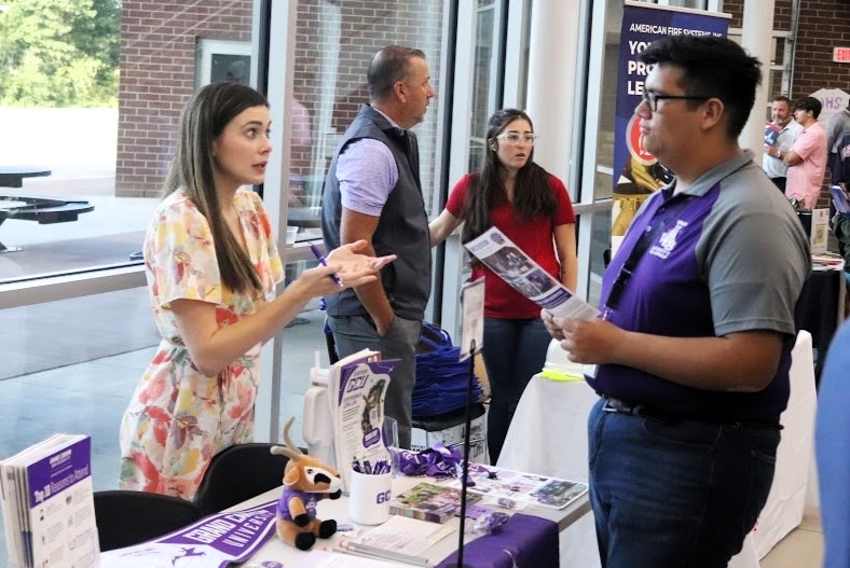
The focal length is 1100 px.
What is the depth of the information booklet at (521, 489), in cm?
239.1
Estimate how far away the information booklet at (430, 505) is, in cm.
222.1
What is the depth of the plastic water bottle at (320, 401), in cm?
227.9
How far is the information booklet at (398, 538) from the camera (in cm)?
200.4
